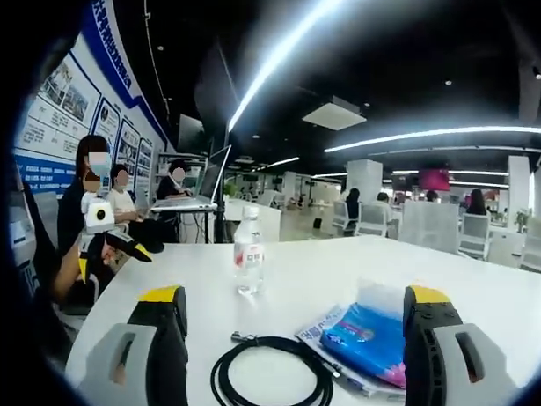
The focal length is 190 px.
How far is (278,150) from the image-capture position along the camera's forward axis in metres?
5.27

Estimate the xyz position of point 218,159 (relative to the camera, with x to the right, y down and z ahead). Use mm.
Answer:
(-236, -193, 805)

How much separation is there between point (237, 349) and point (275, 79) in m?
3.13

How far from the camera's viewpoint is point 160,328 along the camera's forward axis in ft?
0.19

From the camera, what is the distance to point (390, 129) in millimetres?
3172

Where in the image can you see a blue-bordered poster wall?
(72,107)

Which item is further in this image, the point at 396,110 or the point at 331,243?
the point at 396,110

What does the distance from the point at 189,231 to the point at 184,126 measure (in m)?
1.00

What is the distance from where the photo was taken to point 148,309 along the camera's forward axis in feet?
0.23

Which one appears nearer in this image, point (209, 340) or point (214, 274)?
point (209, 340)

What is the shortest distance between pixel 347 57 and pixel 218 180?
235.8 centimetres

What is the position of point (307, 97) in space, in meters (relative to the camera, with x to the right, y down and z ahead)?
(0.601, -1.870, 2.872)

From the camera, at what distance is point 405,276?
0.40 m

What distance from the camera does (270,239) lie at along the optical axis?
7.058 ft

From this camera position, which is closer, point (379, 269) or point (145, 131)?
point (379, 269)

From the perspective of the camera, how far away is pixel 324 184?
17.502ft

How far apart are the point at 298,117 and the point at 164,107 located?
294.0 cm

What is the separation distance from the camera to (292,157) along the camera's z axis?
5.34m
